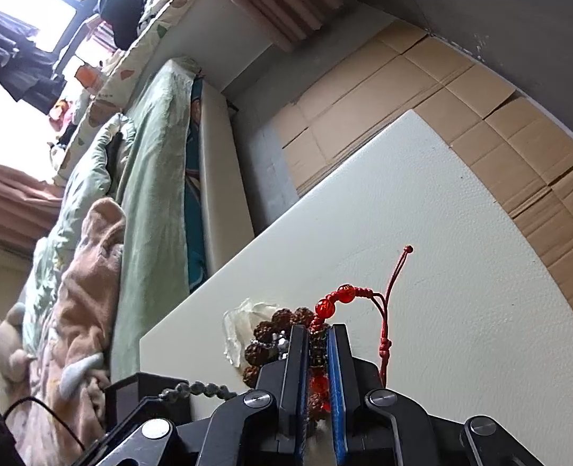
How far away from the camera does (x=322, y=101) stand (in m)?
1.13

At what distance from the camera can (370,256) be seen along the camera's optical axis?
0.711 ft

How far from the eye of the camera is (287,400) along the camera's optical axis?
7.7cm

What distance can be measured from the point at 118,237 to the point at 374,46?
1.07 metres

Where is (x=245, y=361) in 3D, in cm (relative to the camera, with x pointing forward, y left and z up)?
(24.1, 3.3, -10.0)

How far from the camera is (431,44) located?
863 millimetres

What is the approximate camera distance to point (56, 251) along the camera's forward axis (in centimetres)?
90.0

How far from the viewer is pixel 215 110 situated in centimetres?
128.3

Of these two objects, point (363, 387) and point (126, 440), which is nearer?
point (126, 440)

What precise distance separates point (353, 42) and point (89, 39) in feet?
6.14

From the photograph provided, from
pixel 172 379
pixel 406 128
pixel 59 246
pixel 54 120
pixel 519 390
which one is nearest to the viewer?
pixel 519 390

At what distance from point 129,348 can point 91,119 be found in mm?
1579

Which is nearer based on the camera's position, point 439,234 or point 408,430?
point 408,430

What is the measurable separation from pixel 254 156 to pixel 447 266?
117.3cm

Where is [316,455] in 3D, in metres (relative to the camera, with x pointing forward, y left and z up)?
(0.183, -0.018, -0.149)

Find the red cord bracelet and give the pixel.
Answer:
(340, 295)

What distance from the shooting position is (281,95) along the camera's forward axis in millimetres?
1351

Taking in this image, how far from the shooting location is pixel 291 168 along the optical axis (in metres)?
1.08
